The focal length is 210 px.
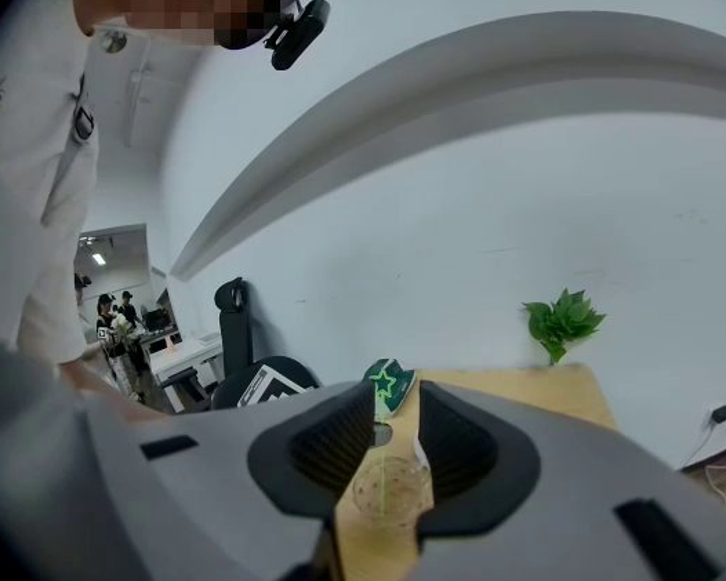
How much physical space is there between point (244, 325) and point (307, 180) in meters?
0.715

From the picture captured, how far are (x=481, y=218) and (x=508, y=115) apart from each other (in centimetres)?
26.5

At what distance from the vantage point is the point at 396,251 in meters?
0.566

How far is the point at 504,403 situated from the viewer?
0.075 meters

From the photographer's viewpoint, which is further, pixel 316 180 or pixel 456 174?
pixel 316 180

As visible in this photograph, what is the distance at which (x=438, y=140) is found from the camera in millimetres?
421

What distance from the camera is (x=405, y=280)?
573 mm

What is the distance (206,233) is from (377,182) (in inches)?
50.55

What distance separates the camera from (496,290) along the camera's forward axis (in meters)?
0.439

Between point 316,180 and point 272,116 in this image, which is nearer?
point 272,116

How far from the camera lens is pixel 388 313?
24.94 inches

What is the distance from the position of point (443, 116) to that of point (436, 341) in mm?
610

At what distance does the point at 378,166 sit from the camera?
0.529m

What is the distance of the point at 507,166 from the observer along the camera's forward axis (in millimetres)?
352

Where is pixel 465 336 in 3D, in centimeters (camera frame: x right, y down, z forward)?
(27.3, 12.7, 51.1)

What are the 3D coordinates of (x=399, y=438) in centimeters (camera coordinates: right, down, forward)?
(6.8, 31.2, 38.5)

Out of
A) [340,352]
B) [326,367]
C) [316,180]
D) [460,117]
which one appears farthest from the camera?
[326,367]

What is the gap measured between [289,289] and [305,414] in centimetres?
88.2

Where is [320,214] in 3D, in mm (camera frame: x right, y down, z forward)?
(-149, -259, 691)

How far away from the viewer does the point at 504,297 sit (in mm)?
431

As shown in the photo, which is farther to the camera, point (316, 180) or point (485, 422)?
point (316, 180)

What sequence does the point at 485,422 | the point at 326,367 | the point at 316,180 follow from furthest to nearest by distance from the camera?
the point at 326,367 > the point at 316,180 > the point at 485,422

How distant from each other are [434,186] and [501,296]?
0.321m
